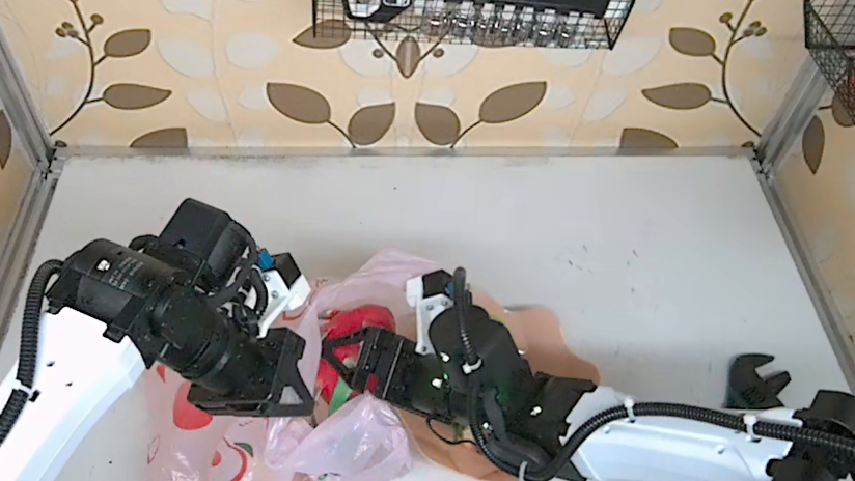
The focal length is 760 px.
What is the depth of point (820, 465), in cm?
50.2
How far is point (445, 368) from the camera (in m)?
0.665
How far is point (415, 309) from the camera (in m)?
0.788
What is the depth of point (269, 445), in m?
0.678
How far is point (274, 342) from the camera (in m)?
0.635
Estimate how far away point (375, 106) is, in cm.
119.3
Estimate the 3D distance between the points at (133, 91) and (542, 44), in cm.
63.0
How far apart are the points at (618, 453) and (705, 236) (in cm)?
64.9
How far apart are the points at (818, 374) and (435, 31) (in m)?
0.656
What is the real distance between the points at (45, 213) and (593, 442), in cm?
89.9
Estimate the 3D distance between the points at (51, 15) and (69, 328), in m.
0.732
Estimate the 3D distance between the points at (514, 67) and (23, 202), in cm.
80.6
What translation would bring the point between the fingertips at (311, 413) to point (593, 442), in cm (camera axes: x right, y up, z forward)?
22.5, 0.4, -11.0
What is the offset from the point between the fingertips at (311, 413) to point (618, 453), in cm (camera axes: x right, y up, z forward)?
24.1, -0.1, -12.4
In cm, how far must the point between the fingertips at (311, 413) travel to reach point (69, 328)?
28.0
